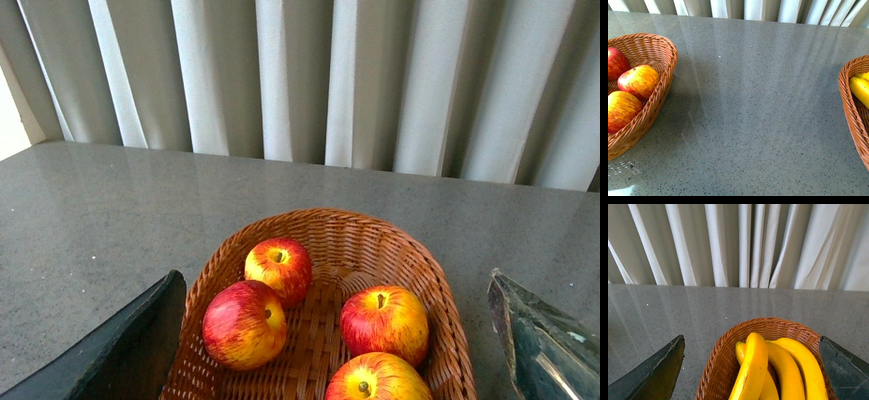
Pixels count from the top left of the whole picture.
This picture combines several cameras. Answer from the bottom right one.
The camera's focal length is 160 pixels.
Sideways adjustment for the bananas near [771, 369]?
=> Around 55 millimetres right.
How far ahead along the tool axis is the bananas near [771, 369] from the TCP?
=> About 131 millimetres along the axis.
